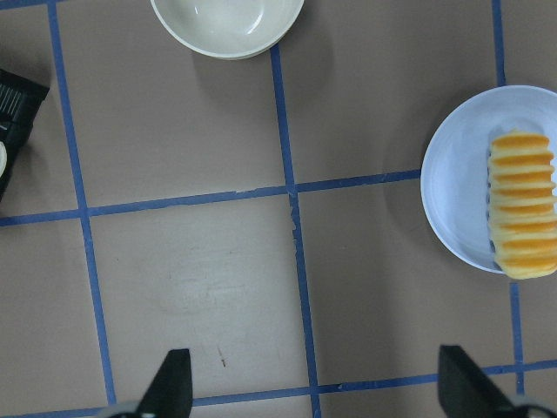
The direct distance between pixel column 513, row 216 and the bread seen at column 522, row 213 works out to 8 millimetres.
For pixel column 143, row 357 versus the bread seen at column 522, row 213, the deeper object is pixel column 143, row 357.
The camera sees pixel column 513, row 216 at a depth of 407 millimetres.
The camera sees pixel column 513, row 314 at a depth of 465 millimetres.
The actual distance between pixel column 499, row 178 and pixel column 513, row 314 is close to 164 millimetres.
The picture puts pixel column 56, row 233 at a depth of 464 millimetres.
In camera coordinates, pixel column 499, row 178 has a depth of 423 millimetres.
